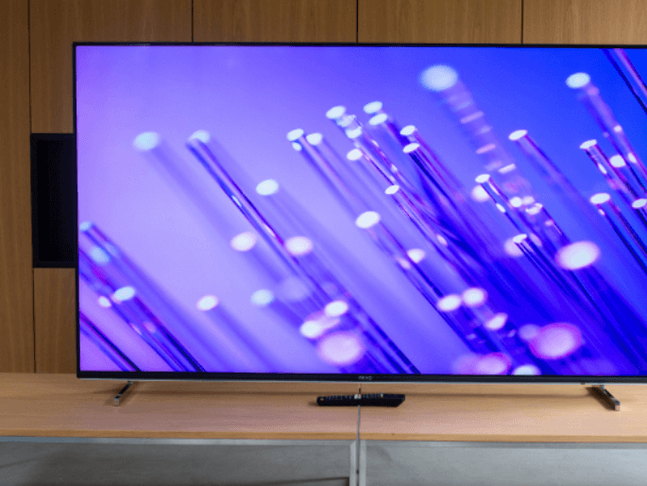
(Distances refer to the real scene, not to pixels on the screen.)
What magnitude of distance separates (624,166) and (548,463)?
1.28 meters

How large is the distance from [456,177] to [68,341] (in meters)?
2.42

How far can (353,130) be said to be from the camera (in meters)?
1.94

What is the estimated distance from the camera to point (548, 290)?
6.28 feet

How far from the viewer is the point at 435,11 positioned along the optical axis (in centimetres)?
306

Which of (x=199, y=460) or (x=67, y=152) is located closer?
(x=199, y=460)

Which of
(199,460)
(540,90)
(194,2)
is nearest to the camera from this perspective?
(540,90)

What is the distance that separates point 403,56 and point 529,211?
66 centimetres

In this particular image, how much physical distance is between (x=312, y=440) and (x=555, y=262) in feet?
3.21

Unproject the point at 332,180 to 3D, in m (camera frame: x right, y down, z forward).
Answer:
(0.03, -0.21, 1.94)

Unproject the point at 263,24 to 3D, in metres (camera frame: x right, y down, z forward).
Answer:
(-0.32, -1.17, 3.14)

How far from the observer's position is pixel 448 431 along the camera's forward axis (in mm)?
1664

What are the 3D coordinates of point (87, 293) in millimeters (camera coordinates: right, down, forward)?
(-798, 171, 2029)

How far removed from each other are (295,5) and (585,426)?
249 cm

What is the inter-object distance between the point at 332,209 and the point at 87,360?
986 millimetres

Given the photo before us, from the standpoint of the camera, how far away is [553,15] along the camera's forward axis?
9.92 feet

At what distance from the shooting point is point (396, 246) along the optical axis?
1.94 meters

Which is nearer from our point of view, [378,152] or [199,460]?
[378,152]

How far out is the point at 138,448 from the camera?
2.59 meters

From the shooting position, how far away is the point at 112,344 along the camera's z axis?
203cm

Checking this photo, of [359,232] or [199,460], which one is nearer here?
[359,232]

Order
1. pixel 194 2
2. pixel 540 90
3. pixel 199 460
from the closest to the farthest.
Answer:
pixel 540 90 < pixel 199 460 < pixel 194 2

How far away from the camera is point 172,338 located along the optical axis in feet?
6.59
